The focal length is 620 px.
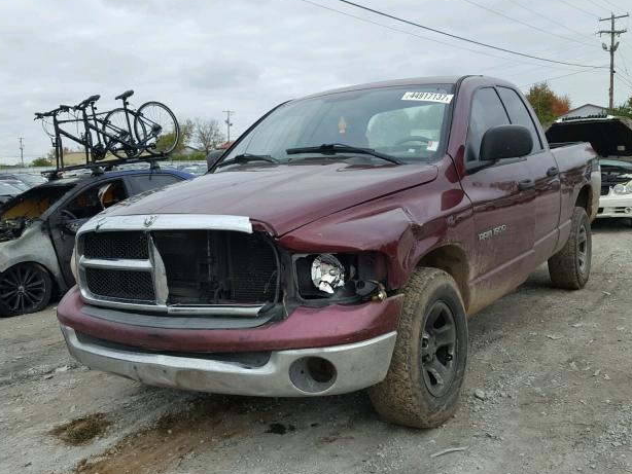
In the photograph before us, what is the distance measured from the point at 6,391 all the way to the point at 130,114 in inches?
194

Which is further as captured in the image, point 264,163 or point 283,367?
point 264,163

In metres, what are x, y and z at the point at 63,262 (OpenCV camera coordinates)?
(-2.78, 0.28, 6.89)

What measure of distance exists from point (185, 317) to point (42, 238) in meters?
4.62

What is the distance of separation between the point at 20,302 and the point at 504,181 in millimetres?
5269

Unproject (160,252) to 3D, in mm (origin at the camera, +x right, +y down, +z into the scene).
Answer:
(-720, 71, 2887)

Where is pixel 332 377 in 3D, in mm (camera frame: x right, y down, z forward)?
(73, 603, 2667)

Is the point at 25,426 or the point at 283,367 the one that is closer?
the point at 283,367

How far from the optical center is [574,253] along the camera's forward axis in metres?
5.75

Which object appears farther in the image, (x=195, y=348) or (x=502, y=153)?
(x=502, y=153)

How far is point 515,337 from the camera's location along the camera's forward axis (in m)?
4.70

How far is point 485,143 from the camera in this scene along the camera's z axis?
374 cm

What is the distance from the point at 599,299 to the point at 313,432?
3603mm

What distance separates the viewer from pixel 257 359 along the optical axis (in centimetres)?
268

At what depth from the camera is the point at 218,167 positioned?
4.31 meters

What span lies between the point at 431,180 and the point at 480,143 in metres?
0.77

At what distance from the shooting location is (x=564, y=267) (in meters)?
5.80

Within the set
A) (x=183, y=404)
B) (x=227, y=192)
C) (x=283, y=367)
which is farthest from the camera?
(x=183, y=404)

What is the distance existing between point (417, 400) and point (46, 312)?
16.8ft

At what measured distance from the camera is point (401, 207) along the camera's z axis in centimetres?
298

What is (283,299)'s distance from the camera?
2.71 meters

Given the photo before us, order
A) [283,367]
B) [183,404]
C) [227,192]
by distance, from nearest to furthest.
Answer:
[283,367] → [227,192] → [183,404]

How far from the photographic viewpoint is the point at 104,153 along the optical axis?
316 inches
